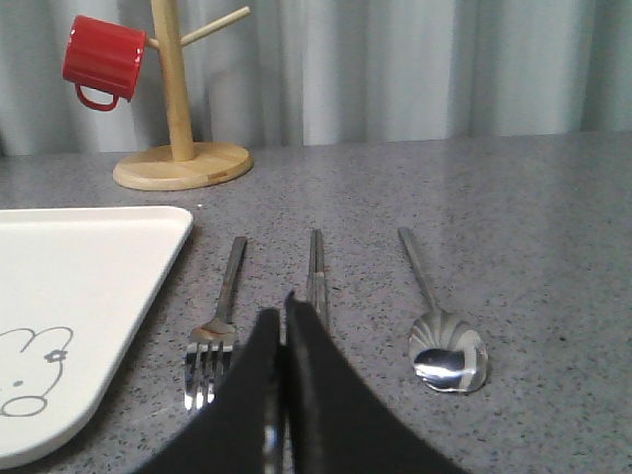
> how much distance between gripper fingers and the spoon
About 17.3 cm.
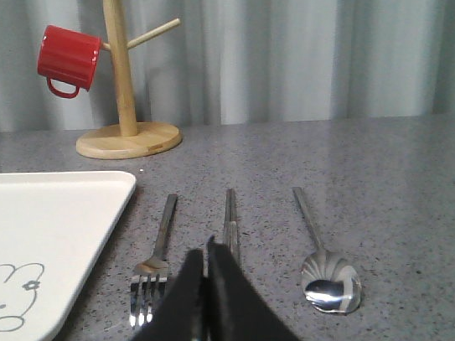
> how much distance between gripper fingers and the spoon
About 17.0 cm.
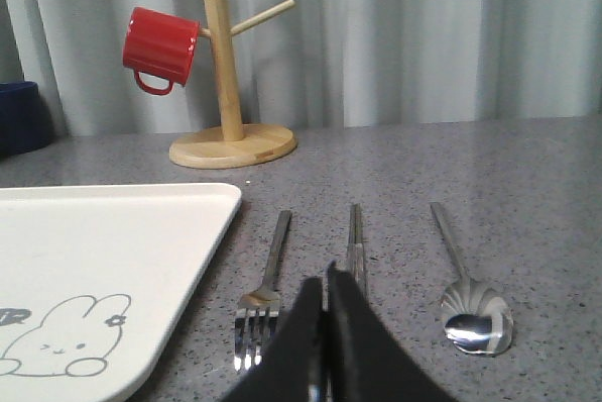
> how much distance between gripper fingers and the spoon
About 17.4 cm.
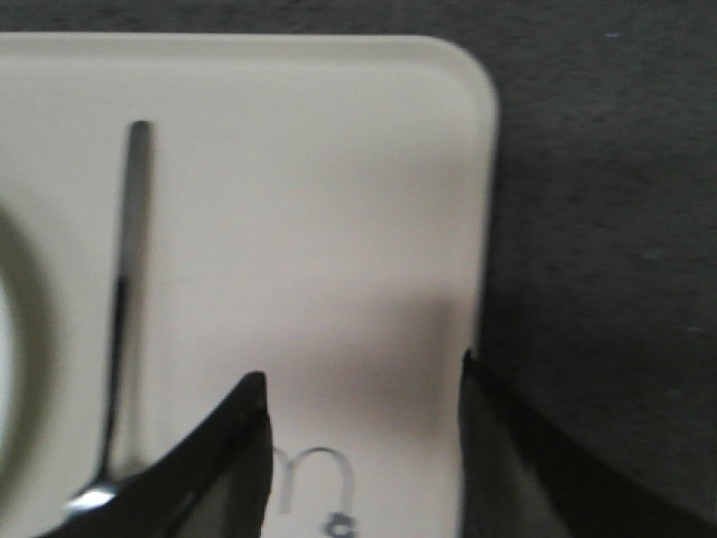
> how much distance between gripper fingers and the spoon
About 13.8 cm.
